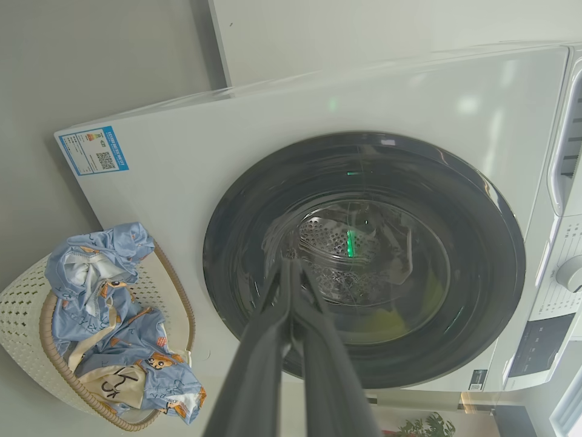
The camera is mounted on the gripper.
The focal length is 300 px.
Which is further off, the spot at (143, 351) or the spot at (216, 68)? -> spot at (216, 68)
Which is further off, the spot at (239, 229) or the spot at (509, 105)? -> spot at (239, 229)
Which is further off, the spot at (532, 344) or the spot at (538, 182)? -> spot at (532, 344)
